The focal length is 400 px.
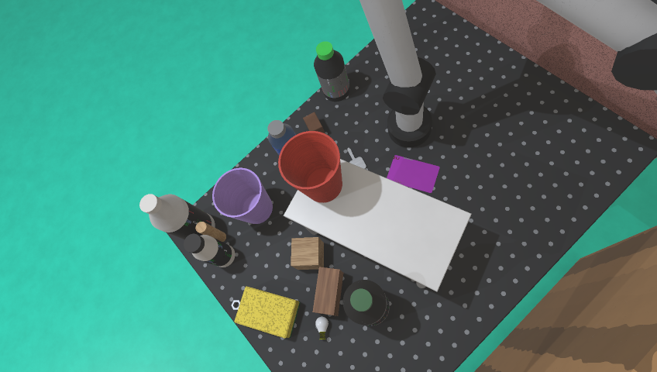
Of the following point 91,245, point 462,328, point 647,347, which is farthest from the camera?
point 91,245

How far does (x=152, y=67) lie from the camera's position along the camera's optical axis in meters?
1.864

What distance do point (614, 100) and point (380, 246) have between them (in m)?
0.511

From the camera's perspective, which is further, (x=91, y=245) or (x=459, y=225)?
(x=91, y=245)

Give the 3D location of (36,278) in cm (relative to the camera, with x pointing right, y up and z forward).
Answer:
(-115.9, -36.8, 160.6)

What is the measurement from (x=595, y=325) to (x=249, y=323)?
0.595 m

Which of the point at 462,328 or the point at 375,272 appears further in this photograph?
the point at 375,272

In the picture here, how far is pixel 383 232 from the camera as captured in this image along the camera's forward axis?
61.8 cm

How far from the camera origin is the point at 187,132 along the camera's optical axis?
1703 mm

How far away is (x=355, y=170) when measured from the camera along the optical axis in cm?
66.0

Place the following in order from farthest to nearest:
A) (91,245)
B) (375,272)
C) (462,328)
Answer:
(91,245), (375,272), (462,328)

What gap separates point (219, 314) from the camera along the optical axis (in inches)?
55.85

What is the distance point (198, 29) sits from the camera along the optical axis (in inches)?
74.33

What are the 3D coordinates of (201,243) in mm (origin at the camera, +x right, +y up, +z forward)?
(-205, -93, 649)

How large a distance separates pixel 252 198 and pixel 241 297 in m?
0.186

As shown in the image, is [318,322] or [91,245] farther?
[91,245]

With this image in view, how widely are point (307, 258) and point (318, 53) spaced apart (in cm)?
35.9

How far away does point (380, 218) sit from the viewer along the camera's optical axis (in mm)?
625

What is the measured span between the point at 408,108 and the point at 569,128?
0.316 metres

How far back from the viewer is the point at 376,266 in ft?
2.306

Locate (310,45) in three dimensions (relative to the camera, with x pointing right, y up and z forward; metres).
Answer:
(-0.078, 0.603, 1.734)

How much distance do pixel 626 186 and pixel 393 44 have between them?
47.1 cm

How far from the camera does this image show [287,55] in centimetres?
173.9
